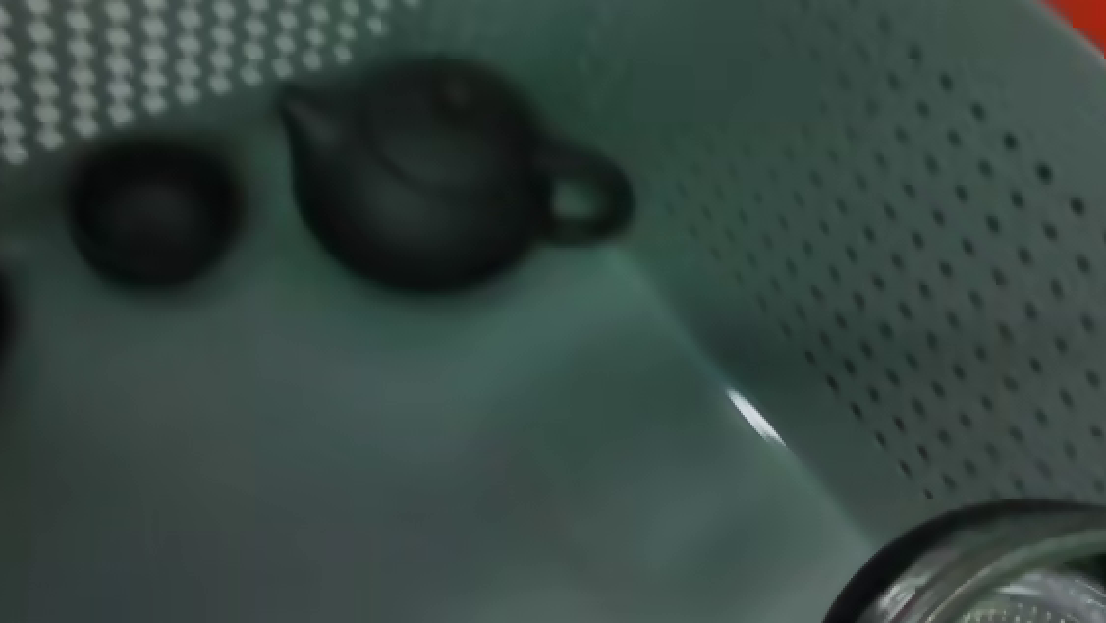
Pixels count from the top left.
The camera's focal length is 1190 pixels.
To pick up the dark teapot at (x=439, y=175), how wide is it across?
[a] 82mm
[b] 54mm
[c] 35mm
a

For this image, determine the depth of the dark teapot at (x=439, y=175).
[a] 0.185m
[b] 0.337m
b

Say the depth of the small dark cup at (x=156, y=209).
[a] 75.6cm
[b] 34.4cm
b

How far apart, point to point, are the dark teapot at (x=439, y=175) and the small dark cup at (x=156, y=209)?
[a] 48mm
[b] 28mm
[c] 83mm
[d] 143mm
c

